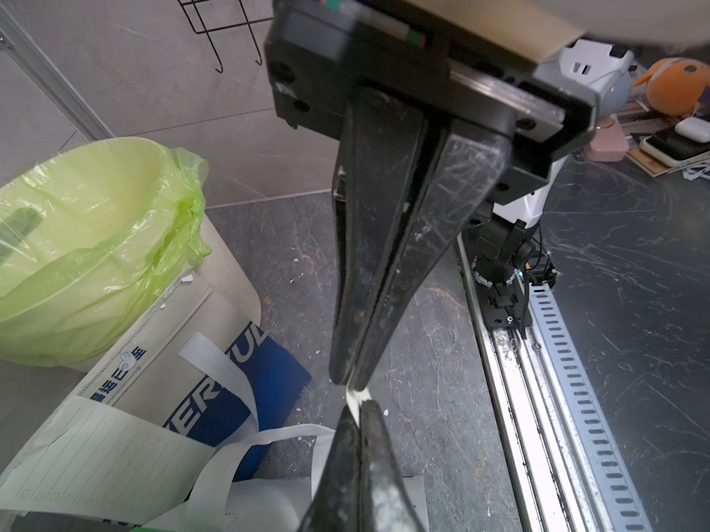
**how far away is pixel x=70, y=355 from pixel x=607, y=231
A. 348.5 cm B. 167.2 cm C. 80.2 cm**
C.

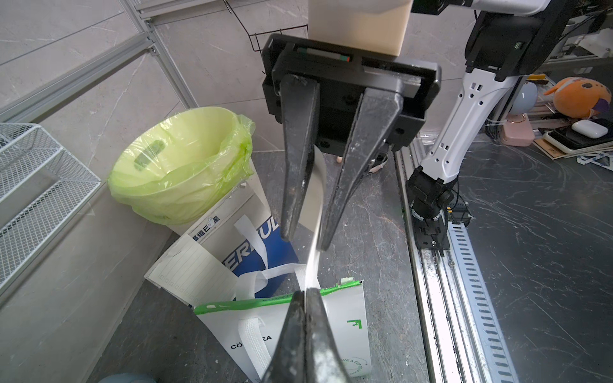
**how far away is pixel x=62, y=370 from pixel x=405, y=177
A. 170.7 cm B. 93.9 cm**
B.

